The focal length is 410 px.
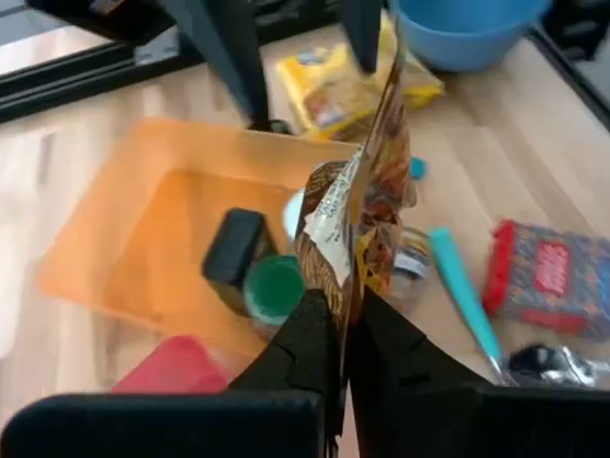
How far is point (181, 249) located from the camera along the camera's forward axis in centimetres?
39.0

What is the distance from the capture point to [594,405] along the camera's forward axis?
1.41 inches

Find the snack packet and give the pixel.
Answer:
(362, 216)

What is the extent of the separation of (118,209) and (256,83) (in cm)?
30.6

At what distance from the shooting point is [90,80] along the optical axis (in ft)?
1.686

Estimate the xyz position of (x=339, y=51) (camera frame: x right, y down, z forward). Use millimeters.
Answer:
(35, -179, 418)

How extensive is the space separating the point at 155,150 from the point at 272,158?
0.126 metres

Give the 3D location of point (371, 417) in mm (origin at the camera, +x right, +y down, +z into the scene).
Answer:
(12, 33, 71)

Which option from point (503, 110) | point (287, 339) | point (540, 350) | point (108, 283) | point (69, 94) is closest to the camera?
point (287, 339)

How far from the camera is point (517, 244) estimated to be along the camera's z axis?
29.9 centimetres

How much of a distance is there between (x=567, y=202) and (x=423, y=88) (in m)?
0.168

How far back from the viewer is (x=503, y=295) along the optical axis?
287 mm

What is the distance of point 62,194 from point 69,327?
163mm

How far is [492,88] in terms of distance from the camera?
43.9cm

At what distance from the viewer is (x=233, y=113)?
1.550 feet

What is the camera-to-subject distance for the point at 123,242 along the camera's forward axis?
15.86 inches

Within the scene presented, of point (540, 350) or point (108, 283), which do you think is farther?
point (108, 283)

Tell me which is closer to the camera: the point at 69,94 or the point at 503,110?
the point at 503,110
